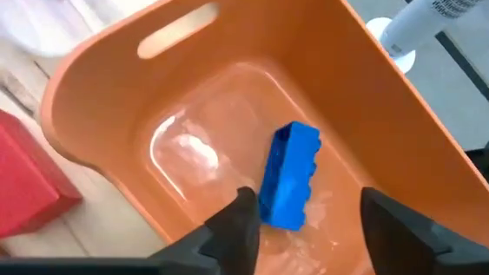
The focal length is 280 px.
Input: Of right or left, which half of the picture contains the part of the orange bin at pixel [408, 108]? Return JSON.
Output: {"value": "right"}
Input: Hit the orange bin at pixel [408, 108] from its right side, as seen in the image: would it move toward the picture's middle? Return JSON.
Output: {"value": "yes"}
